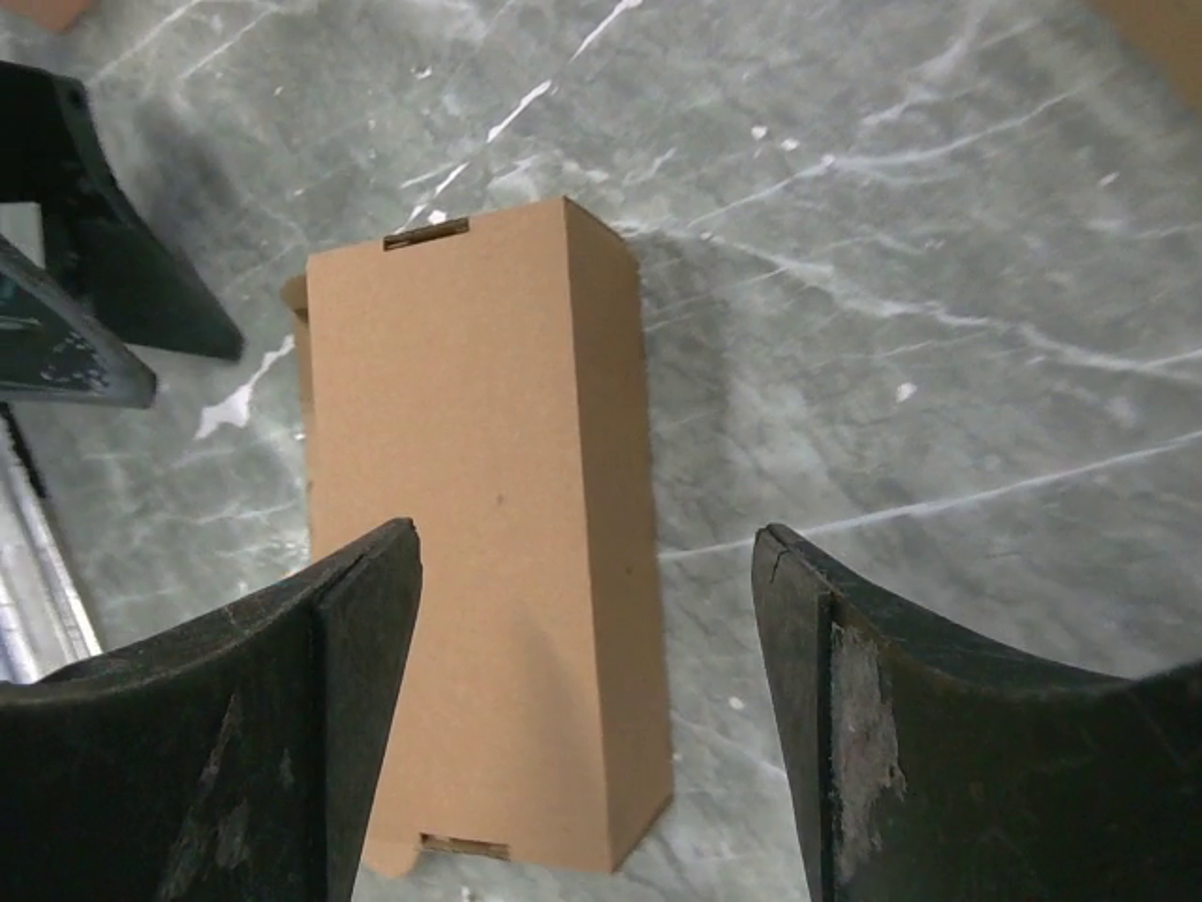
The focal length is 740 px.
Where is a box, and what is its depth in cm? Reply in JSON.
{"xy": [470, 348], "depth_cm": 20.9}
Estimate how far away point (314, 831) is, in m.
0.098
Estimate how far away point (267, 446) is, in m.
0.309
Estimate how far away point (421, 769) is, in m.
0.213
